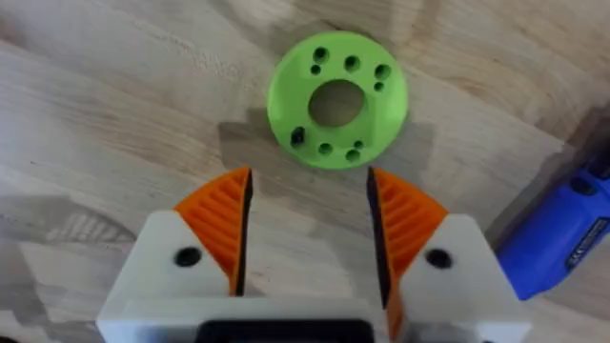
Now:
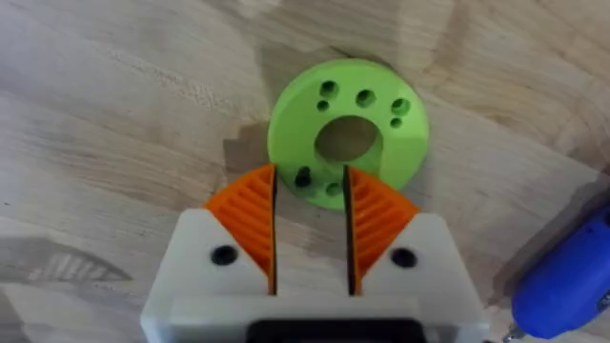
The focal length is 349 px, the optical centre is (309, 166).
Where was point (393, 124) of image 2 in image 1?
[376, 88]
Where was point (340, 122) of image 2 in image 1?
[331, 85]
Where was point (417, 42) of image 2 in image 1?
[397, 18]
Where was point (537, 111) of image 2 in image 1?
[504, 83]
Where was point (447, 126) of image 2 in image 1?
[426, 95]
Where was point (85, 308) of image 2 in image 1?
[95, 269]
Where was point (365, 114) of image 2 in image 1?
[352, 78]
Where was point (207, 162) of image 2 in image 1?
[213, 126]
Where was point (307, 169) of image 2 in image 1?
[301, 129]
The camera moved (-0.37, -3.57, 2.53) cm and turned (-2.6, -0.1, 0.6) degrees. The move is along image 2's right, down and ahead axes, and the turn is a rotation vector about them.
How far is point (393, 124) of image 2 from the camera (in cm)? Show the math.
Match in image 1: (376, 88)
Lens distortion: small
With the camera's turn undone = (376, 88) rotated by (2.6, 0.1, -0.6) degrees = (376, 70)
Disparity in y = 70 - 124 = -54 px
Pixels from centre = 70 - 166 = -96 px
Depth = (focal length * move down - pixels from centre * move ahead) / disparity = (349 * (-3.57) - (-96) * 2.53) / (-54) = (-1245.93 - (-242.88)) / (-54) = -1003.05 / (-54) = 18.6 cm
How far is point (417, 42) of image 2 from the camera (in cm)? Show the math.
Match in image 1: (397, 18)
Lens distortion: small
With the camera's turn undone = (397, 18) rotated by (2.6, 0.1, -0.6) degrees = (398, -2)
Disparity in y = -2 - 42 = -44 px
Pixels from centre = -2 - 166 = -168 px
Depth = (focal length * move down - pixels from centre * move ahead) / disparity = (349 * (-3.57) - (-168) * 2.53) / (-44) = (-1245.93 - (-425.04)) / (-44) = -820.89 / (-44) = 18.7 cm
